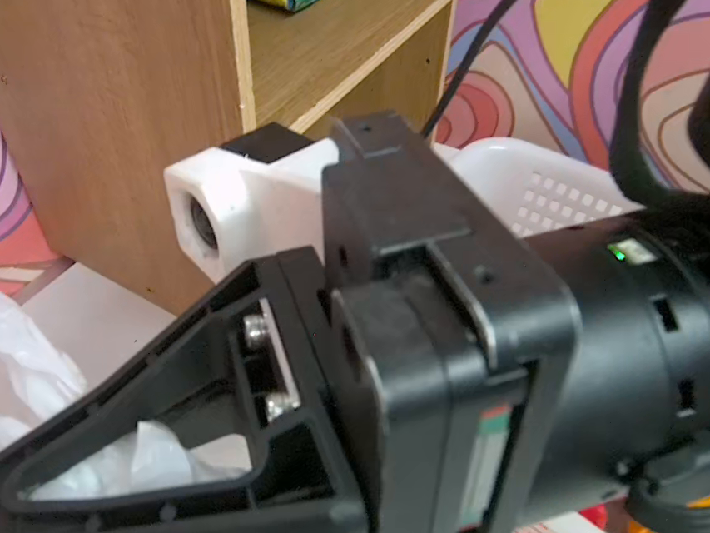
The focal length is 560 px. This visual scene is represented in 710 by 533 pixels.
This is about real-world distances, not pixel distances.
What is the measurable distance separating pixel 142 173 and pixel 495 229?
1.123 feet

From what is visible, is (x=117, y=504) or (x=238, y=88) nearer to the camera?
(x=117, y=504)

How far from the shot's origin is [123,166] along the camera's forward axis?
383 millimetres

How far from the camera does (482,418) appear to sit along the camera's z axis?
73mm

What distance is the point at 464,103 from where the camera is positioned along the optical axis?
27.74 inches

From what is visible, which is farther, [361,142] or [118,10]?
[118,10]

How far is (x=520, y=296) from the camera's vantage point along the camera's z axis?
7.3cm

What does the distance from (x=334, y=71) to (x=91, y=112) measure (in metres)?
0.170

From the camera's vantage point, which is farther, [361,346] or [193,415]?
[193,415]

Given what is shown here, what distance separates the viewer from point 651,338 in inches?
3.98

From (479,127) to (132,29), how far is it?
1.595ft

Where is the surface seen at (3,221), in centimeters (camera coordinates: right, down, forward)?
(-32.0, -3.8, 47.9)

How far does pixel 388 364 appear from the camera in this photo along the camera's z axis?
0.068 metres

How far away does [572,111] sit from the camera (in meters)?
0.647

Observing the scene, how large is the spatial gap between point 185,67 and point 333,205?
0.800ft

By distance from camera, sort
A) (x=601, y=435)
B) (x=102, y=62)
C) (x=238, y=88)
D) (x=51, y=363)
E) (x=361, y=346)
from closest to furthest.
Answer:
(x=361, y=346), (x=601, y=435), (x=51, y=363), (x=238, y=88), (x=102, y=62)

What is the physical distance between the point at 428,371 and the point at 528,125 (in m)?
0.658

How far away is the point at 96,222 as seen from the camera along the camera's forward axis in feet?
1.472

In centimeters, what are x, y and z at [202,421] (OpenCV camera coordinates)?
(-3.6, 3.4, 12.6)

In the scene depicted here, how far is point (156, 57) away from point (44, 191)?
8.99 inches

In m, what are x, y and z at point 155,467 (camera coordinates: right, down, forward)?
(-0.039, 0.036, 0.102)

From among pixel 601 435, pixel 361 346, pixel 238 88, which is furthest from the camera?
pixel 238 88

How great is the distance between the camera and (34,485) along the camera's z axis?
10.1cm
